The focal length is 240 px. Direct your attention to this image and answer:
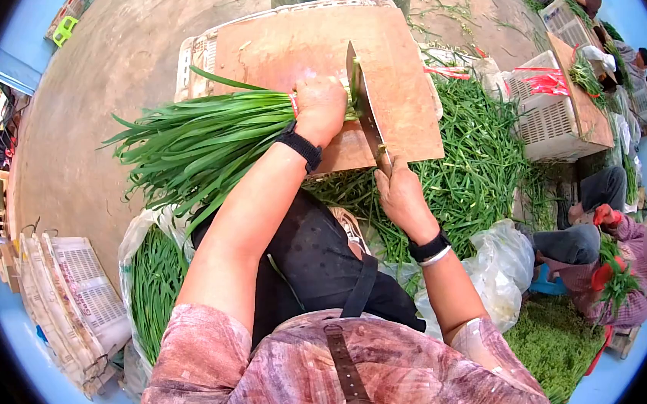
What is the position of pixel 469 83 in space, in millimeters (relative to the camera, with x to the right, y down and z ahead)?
(623, -494, 763)

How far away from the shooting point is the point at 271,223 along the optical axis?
0.264m

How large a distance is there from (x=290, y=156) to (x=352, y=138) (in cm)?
18.5

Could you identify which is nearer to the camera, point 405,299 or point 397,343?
point 397,343

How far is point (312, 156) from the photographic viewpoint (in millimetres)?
287

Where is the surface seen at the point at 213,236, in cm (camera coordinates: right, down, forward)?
(-10.7, 3.5, 20.9)

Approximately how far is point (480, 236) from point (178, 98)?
0.961 metres

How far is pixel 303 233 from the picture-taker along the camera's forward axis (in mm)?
389

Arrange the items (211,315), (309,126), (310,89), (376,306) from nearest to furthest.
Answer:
(211,315) → (309,126) → (310,89) → (376,306)

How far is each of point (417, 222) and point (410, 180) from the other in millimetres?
59

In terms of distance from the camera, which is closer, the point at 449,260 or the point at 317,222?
the point at 449,260

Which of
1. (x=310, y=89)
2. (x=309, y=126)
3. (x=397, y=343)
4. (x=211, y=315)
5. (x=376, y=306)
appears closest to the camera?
(x=211, y=315)

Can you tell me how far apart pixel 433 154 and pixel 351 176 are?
348 mm

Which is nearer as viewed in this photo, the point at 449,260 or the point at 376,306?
the point at 449,260

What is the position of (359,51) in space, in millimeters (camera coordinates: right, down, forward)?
(73, -312, 411)

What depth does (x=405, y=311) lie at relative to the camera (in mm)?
392

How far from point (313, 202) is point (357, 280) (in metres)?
0.165

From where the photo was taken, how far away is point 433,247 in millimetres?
290

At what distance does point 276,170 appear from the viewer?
25.5 cm

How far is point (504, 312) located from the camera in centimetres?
51.1

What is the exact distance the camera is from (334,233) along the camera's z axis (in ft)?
1.387

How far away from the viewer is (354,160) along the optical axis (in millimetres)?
414

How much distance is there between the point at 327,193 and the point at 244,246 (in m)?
0.561
